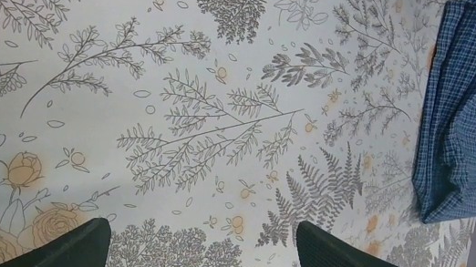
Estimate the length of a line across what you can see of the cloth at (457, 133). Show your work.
Real size ≈ 26.9 cm
Edge pixels: (457, 1), (457, 217)
Size in the image = 217 − 1 = 216 px
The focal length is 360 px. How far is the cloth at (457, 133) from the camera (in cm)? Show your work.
Depth = focal length × real size ÷ size in the image = 360 × 26.9 ÷ 216 = 44.8 cm
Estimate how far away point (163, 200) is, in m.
0.249
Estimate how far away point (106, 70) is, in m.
0.208
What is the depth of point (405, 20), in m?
0.370
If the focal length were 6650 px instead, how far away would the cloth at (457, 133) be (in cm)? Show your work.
Depth = focal length × real size ÷ size in the image = 6650 × 26.9 ÷ 216 = 828.2 cm
